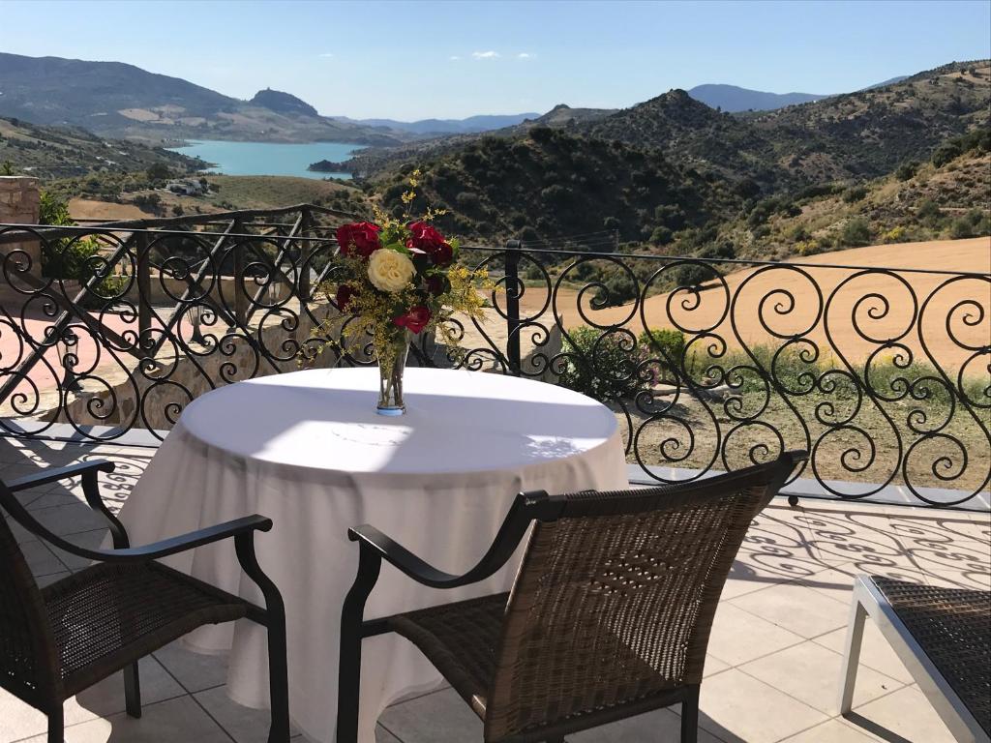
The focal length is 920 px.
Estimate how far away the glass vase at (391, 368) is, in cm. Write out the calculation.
Endpoints: (400, 331), (393, 416)
True span ~ 22.5 cm
Apparent span = sqrt((400 - 393)**2 + (416 - 331)**2) = 85 px
Depth = focal length * true span / apparent span = 920 * 22.5 / 85 = 243.5 cm
